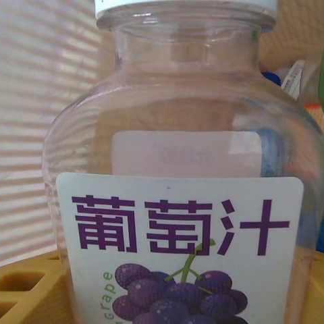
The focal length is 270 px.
Prompt: Fingertips to the grape juice bottle at pixel column 177, row 202, what's the distance (centimetres)? A rough figure will do. Leave out the unit.
Response: 5

